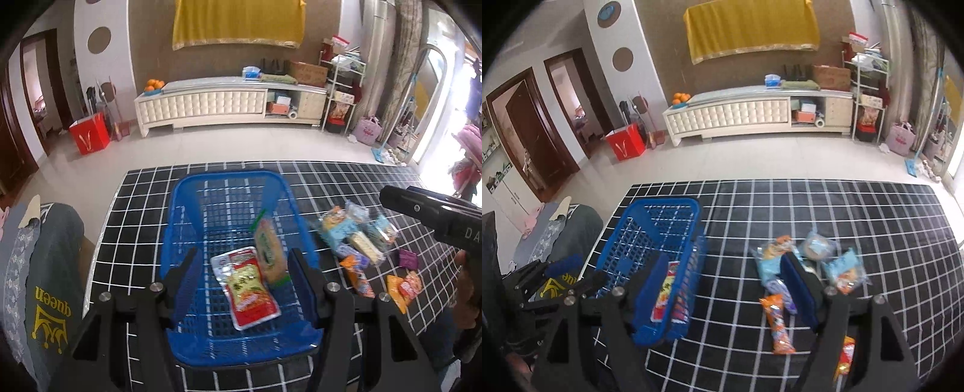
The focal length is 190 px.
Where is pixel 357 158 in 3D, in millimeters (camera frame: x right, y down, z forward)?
(962, -369, 1319)

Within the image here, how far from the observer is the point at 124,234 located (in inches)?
12.90

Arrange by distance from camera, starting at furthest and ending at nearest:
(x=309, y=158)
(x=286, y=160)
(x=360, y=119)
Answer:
(x=360, y=119)
(x=309, y=158)
(x=286, y=160)

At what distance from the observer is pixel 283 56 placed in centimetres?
129.0

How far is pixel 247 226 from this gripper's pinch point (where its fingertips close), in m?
0.23

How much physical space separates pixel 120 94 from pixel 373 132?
8.267 ft

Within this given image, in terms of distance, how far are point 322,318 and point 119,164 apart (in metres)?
1.50

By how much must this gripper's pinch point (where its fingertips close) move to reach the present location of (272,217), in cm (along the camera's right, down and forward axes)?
(4.8, -1.0, 17.6)

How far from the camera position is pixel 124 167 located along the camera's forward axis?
1131 mm

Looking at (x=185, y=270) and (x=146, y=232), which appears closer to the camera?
(x=185, y=270)

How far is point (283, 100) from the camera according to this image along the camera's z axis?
1383 millimetres

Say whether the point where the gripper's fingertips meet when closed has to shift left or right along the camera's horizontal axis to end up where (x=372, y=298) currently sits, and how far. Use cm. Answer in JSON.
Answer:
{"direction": "right", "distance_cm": 6.2}

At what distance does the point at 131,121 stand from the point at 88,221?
1212 mm

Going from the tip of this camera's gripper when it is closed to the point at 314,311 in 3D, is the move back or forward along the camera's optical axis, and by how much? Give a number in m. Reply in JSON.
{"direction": "back", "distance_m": 0.067}

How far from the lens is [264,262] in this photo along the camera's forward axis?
0.29 m

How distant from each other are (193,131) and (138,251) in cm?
134.8

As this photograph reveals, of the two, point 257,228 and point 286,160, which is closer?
point 257,228

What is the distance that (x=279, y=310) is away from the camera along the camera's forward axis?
0.816 ft

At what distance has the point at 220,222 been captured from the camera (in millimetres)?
346

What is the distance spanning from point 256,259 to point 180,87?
1.40 m

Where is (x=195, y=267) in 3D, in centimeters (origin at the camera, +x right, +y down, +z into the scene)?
(-2.8, 3.8, 10.1)

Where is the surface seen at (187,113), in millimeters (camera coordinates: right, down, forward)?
(-456, -726, 1339)

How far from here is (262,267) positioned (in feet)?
0.94

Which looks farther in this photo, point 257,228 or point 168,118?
point 168,118

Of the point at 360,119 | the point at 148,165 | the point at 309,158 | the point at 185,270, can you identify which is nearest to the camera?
the point at 185,270

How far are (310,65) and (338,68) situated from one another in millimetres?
257

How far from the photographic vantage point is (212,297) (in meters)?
0.26
